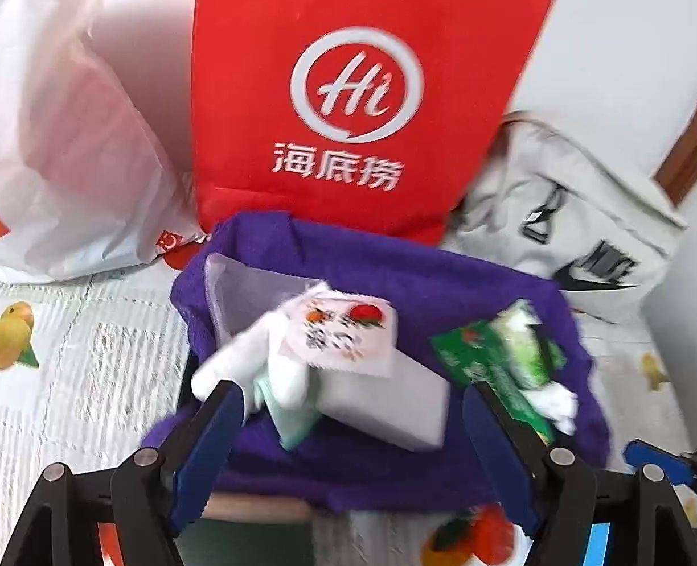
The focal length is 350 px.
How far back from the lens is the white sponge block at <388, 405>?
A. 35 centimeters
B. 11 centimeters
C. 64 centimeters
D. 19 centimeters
D

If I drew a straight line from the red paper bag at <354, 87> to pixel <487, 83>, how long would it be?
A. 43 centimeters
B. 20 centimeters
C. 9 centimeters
C

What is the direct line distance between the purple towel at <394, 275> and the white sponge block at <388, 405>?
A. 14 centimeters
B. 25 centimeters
A

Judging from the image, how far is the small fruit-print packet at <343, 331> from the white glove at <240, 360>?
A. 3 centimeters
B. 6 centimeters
B

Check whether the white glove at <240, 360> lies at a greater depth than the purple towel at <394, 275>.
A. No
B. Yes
A

